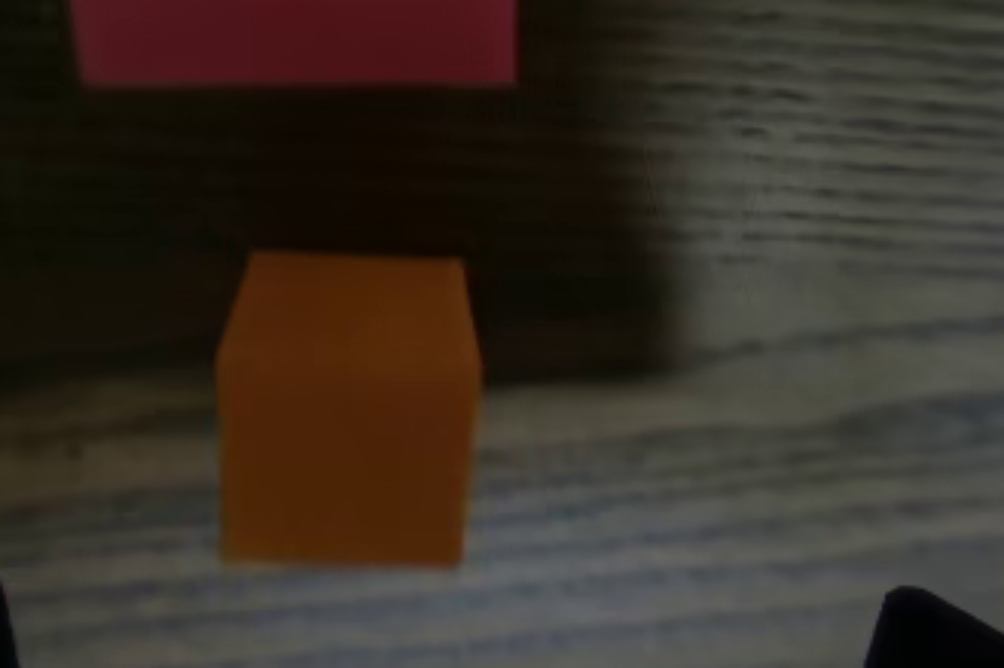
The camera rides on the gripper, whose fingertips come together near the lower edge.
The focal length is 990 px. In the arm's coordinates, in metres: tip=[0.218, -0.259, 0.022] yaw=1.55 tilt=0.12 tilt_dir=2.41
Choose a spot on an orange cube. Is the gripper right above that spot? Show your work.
Orange cube: pixel (349, 407)
Where the gripper would land: (427, 590)
Offset right in the picture ≈ -0.008 m
Offset up in the picture ≈ 0.023 m
Picture right, in the arm's axes = (cos(yaw), sin(yaw)) = (cos(1.55), sin(1.55)) = (0.021, 1.000)
Picture up, in the arm's axes = (-sin(yaw), cos(yaw)) = (-1.000, 0.021)
Move = offset right × picture right + offset up × picture up = -0.008 × (0.021, 1.000) + 0.023 × (-1.000, 0.021) = (-0.023, -0.008) m
Target = tip + move = (0.218, -0.259) + (-0.023, -0.008) = (0.195, -0.267) m
Distance to move = √((-0.023)² + (-0.008)²) = 0.024 m
Lined up (within 0.02 m)? 0.024 ≥ 0.02, so no
